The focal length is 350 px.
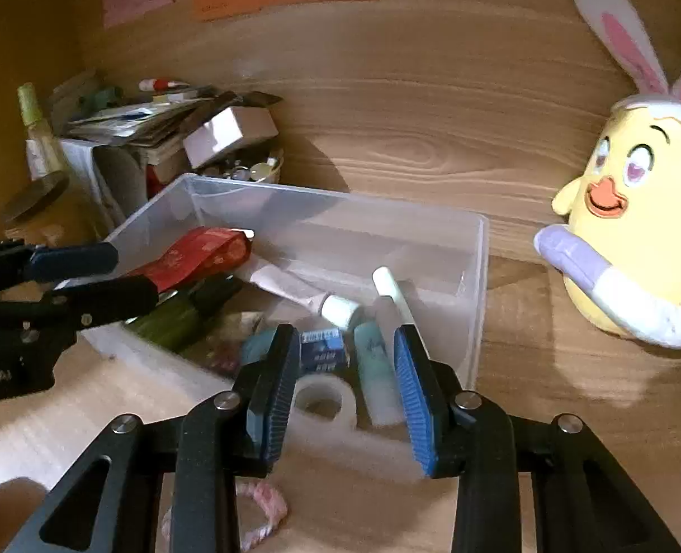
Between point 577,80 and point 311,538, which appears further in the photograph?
point 577,80

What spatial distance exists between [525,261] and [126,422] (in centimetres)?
31.3

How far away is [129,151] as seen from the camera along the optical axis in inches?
11.18

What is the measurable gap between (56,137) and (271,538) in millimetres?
415

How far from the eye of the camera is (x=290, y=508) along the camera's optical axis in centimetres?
15.9

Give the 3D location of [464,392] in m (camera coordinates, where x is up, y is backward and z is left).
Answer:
(-0.031, -0.084, -0.032)

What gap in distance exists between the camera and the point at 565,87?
218 mm

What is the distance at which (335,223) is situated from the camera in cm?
25.6

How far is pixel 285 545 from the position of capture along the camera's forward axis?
14.2 centimetres

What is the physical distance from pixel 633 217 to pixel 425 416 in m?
0.184

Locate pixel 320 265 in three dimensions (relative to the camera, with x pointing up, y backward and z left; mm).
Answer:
(10, -291, 17)

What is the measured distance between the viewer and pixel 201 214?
0.307 metres

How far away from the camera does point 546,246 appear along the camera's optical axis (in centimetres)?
21.4

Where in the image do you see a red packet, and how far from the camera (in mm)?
(193,254), 253 mm

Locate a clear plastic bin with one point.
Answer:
(478, 271)

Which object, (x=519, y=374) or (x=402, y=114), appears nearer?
(x=519, y=374)

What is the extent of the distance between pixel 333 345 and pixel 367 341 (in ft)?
0.089

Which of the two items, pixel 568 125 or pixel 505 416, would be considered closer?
pixel 505 416

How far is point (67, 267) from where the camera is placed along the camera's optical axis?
0.477ft
